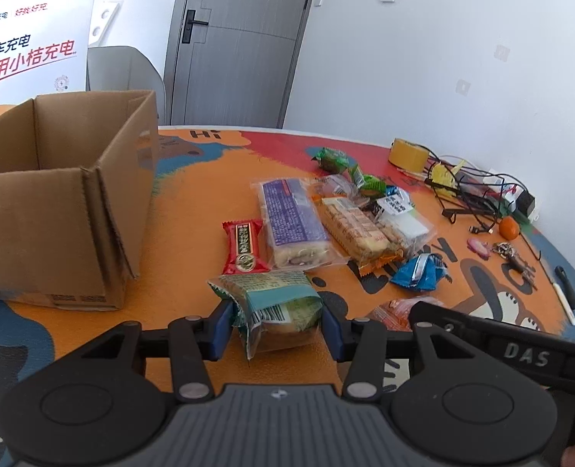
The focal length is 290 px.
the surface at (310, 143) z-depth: 52cm
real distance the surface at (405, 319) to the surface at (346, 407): 15cm
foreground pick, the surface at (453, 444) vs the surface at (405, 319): the surface at (453, 444)
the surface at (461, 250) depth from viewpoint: 32cm
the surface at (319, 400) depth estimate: 6cm
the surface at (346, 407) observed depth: 5cm
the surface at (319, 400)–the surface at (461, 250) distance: 34cm
